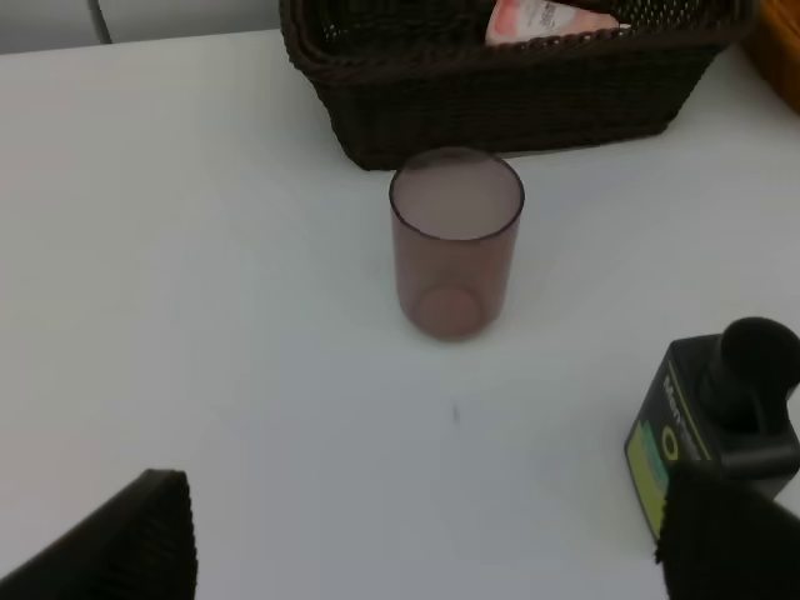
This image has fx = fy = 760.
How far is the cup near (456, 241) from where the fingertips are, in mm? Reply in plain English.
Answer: From the end effector fingertips to the cup near (456, 241) it is 238mm.
